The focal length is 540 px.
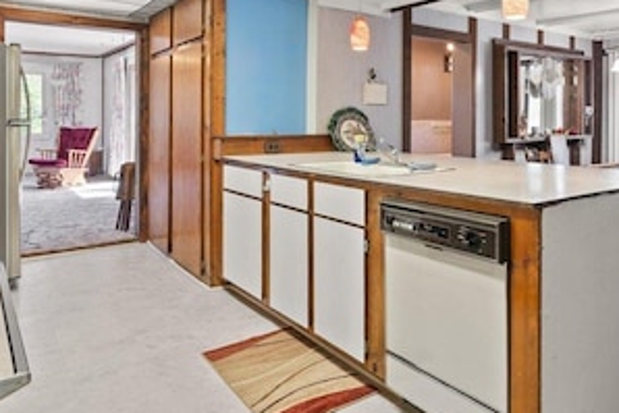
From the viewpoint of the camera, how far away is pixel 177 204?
4.82 meters

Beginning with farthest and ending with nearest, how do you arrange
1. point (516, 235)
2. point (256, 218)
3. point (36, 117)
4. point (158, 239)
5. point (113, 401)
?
1. point (36, 117)
2. point (158, 239)
3. point (256, 218)
4. point (113, 401)
5. point (516, 235)

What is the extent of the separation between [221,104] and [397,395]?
92.7 inches

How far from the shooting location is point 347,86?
4.33 metres

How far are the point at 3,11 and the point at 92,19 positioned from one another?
69 centimetres

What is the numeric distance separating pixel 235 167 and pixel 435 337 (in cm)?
205

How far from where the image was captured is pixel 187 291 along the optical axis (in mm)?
4110

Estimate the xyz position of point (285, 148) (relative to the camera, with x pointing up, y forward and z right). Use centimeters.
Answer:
(47, 416, -16)

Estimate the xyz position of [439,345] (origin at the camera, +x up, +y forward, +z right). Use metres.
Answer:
(-0.52, 2.15, 0.52)

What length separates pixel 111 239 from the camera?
5.67 metres

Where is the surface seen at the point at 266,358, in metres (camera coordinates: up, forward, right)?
(-0.74, 2.97, -0.19)

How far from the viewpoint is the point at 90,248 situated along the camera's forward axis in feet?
17.6

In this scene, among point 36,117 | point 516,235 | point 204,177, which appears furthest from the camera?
point 36,117

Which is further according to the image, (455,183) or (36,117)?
(36,117)

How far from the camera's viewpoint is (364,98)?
4.42 meters

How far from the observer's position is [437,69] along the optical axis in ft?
20.4

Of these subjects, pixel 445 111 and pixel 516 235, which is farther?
pixel 445 111

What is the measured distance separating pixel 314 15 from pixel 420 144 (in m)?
2.28

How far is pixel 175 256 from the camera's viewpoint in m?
4.89

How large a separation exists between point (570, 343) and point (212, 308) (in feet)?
8.00

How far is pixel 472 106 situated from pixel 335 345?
3.23 metres

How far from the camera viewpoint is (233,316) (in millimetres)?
3590

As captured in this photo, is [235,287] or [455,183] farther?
[235,287]
